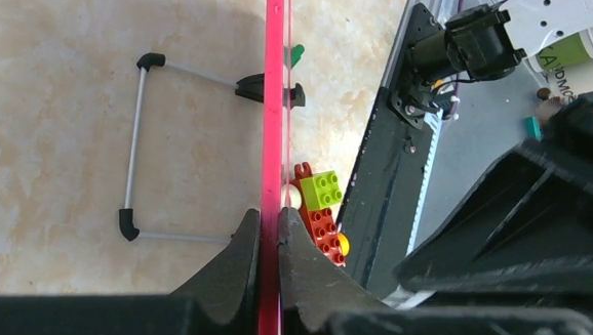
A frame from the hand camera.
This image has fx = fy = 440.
The spot at x=49, y=215 vs the spot at x=310, y=263, which is nearer the lens? The spot at x=310, y=263
depth of the spot at x=381, y=53
Answer in millimetres. 600 mm
Compare the depth of the spot at x=294, y=61 and the spot at x=422, y=274. Which is farther? The spot at x=294, y=61
Let me know the depth of the spot at x=326, y=166. Answer in millimetres. 500 mm
